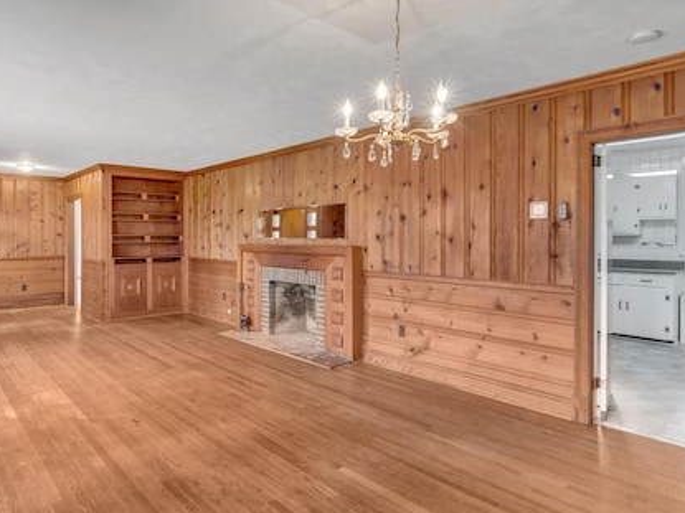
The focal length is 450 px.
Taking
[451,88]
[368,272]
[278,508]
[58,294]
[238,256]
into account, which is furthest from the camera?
[58,294]

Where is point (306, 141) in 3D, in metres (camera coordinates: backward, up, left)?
(-5.25, 1.36, 0.46)

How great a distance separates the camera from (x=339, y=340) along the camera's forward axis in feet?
16.5

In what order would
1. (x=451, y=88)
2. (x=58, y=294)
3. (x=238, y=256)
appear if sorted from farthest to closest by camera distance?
(x=58, y=294) → (x=238, y=256) → (x=451, y=88)

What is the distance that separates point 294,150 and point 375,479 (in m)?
4.04

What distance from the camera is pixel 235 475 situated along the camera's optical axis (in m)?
2.47

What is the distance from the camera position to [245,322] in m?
6.16

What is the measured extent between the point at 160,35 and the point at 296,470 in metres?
2.57

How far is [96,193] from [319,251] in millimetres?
4178

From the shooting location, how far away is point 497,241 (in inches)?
155

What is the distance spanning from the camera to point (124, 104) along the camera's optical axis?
142 inches

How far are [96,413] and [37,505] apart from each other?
1.17 metres

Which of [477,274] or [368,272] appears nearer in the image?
[477,274]

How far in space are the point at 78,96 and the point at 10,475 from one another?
2743 millimetres

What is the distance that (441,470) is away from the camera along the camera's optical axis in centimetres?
269

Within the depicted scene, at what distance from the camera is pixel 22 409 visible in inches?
124

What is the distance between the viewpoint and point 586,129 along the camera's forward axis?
349 cm

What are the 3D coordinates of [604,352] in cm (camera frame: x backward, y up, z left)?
(-361, -69, -187)

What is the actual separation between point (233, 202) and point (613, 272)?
5279 millimetres

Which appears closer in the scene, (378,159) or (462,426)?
(462,426)

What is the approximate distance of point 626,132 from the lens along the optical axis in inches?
131

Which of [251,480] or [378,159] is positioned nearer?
[251,480]

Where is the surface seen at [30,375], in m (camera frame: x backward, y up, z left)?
(-3.94, -1.13, 2.97)
